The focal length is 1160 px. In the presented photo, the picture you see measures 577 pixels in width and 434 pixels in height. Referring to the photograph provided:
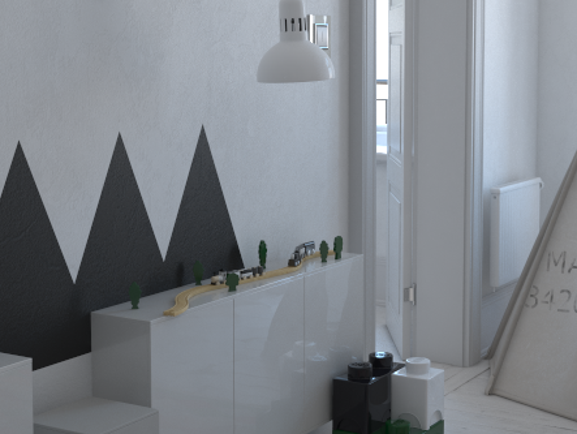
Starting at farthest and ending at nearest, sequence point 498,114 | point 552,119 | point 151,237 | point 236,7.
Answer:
point 552,119 > point 498,114 > point 236,7 > point 151,237

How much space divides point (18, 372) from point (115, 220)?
56 centimetres

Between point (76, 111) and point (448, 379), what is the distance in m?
2.17

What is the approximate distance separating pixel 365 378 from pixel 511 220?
1544mm

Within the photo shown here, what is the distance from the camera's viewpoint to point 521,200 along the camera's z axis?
4.70m

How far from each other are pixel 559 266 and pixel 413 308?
0.70 metres

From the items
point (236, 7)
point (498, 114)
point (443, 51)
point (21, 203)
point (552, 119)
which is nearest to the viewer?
point (21, 203)

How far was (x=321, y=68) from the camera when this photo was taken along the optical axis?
2.87 metres

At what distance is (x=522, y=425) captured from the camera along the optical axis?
12.5 feet

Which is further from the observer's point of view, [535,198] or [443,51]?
[535,198]

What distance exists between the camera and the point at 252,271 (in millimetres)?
3071

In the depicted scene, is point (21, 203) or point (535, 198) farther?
point (535, 198)

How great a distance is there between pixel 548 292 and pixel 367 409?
1136 millimetres

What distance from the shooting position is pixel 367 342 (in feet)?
12.4

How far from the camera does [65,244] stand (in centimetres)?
265

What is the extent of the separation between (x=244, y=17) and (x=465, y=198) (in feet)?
5.13

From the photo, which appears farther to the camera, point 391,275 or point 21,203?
point 391,275

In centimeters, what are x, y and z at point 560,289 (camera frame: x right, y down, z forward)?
(97, 26, 409)

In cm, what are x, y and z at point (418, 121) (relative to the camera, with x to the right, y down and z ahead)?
(51, -37, 446)

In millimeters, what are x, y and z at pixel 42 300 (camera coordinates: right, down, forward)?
(-536, 180, 2607)

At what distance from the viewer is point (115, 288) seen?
2804mm

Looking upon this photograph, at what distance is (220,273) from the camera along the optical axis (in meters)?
3.00

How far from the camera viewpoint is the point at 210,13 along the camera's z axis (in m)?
3.02
